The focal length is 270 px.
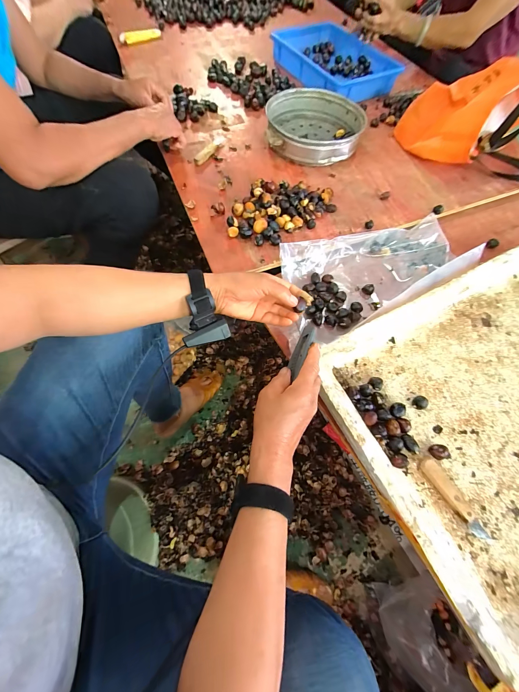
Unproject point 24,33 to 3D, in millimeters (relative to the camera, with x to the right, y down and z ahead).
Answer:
(-522, -693, 594)

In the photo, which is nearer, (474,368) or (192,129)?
(474,368)

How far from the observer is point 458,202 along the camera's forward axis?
0.639 meters

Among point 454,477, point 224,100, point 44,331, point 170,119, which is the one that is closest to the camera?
point 44,331

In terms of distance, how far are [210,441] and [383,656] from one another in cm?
59.6

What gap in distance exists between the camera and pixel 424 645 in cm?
47.9

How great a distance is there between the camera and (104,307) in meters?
0.319

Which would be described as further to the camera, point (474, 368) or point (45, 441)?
point (474, 368)

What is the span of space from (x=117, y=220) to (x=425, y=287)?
63.1 centimetres

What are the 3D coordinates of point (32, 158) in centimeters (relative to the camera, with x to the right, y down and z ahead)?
(-37.5, -31.0, 44.3)

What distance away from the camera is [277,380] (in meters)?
0.352

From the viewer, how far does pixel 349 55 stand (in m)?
0.888

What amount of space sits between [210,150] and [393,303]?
578mm

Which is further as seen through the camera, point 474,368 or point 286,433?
point 474,368

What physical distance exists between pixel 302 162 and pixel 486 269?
468mm

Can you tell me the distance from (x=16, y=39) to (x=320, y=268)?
852mm

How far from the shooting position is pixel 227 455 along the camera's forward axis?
0.702 metres

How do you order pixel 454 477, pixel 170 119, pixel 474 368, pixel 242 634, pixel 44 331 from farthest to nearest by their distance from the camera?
1. pixel 170 119
2. pixel 474 368
3. pixel 454 477
4. pixel 44 331
5. pixel 242 634

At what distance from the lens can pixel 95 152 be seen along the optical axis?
1.648ft

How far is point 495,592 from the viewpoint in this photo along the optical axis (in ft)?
1.106

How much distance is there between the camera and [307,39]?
0.903 metres

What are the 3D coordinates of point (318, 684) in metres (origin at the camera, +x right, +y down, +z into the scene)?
(0.051, 0.294, 0.232)

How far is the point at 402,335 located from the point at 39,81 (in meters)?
1.061
